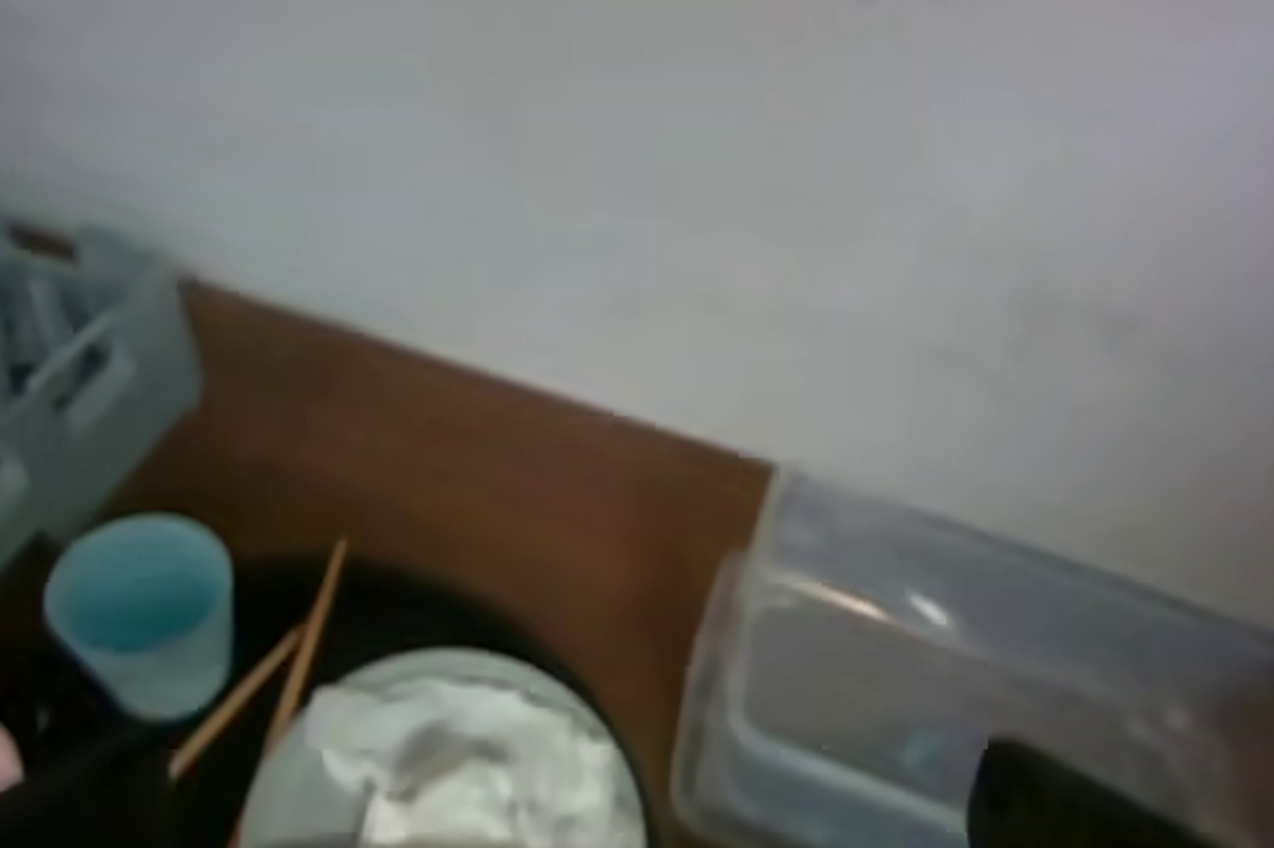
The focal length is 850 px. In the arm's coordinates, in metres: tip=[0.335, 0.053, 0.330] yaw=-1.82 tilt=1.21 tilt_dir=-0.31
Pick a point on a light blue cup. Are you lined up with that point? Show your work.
Light blue cup: at (141, 576)
Where the gripper would land if lowered straight down: below the picture
Gap right in the picture ≈ -0.165 m
Gap up in the picture ≈ 0.203 m
Picture right, in the arm's axes = (cos(yaw), sin(yaw)) = (cos(-1.82), sin(-1.82)) = (-0.247, -0.969)
Picture up, in the arm's axes = (-sin(yaw), cos(yaw)) = (0.969, -0.247)
Move = gap right * picture right + gap up * picture up = -0.165 * (-0.247, -0.969) + 0.203 * (0.969, -0.247) = (0.237, 0.110) m
Goal = tip + move = (0.335, 0.053) + (0.237, 0.110) = (0.572, 0.163) m
Distance to move = sqrt(0.237^2 + 0.110^2) = 0.261 m
Lined up (within 0.02 m)? 0.261 >= 0.02, so no
